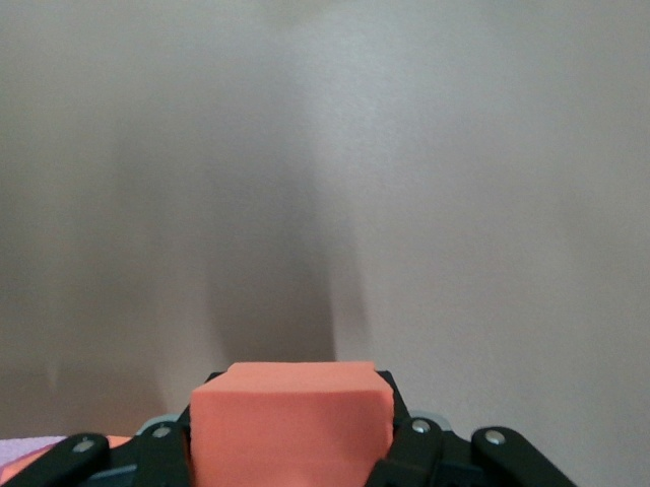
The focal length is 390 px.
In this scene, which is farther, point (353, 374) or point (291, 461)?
point (353, 374)

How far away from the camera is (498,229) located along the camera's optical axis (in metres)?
0.260

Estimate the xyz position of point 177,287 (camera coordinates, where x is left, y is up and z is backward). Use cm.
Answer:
(9.7, -2.8, -25.4)

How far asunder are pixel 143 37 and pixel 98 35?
35 millimetres

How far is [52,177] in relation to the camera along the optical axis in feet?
0.890

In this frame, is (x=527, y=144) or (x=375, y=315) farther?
(x=527, y=144)

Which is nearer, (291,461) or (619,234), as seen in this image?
(291,461)

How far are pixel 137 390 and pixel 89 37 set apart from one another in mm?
261

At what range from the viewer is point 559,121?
0.903 feet

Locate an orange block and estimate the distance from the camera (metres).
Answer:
(291,420), 0.109 metres

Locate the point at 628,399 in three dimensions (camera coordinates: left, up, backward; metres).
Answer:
(-0.183, -0.094, -0.236)

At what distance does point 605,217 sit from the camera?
10.25 inches

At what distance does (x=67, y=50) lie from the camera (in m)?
0.293

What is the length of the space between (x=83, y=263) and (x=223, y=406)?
7.93 inches

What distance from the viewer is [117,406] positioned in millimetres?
239

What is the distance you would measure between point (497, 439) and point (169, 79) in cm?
29.9

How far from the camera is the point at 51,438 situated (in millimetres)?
227

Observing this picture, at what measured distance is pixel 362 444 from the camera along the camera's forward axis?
0.360ft
